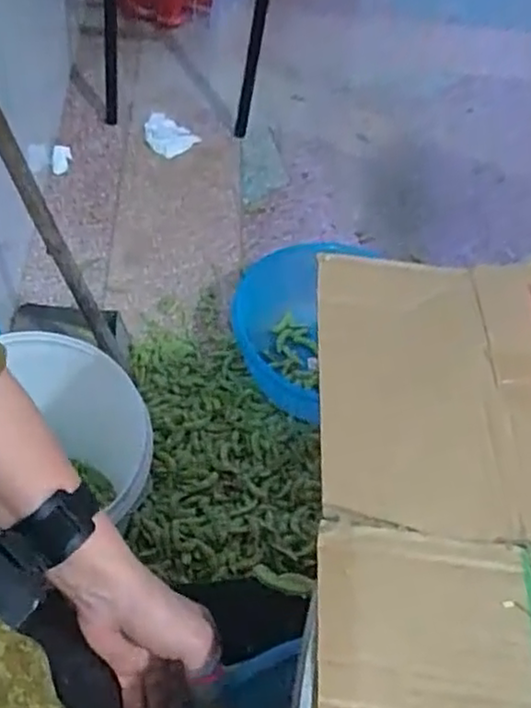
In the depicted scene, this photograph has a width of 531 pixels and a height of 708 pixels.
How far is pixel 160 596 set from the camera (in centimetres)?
40.3

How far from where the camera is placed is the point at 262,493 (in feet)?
3.762

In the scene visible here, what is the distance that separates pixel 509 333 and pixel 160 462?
0.752 meters

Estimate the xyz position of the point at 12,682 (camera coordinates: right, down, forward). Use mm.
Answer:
(-142, 184, 343)

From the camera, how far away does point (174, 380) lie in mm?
1335

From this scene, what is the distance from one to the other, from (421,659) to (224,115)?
1.877 metres

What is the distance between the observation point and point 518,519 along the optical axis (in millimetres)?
408

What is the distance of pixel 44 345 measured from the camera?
898 mm

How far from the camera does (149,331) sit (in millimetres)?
1438

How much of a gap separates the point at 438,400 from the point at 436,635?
0.506ft

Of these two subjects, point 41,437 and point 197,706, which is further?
point 197,706

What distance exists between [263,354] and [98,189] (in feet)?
2.213

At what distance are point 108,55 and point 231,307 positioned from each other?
1109 millimetres

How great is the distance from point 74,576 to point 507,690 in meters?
0.246

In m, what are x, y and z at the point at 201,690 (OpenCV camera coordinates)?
(-0.051, 0.257, 0.487)

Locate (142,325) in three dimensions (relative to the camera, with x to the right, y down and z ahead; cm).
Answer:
(-27.8, -5.6, 145.7)

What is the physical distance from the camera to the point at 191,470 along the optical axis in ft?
3.735

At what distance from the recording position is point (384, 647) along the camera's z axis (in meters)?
0.347

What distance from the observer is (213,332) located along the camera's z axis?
1.480 meters
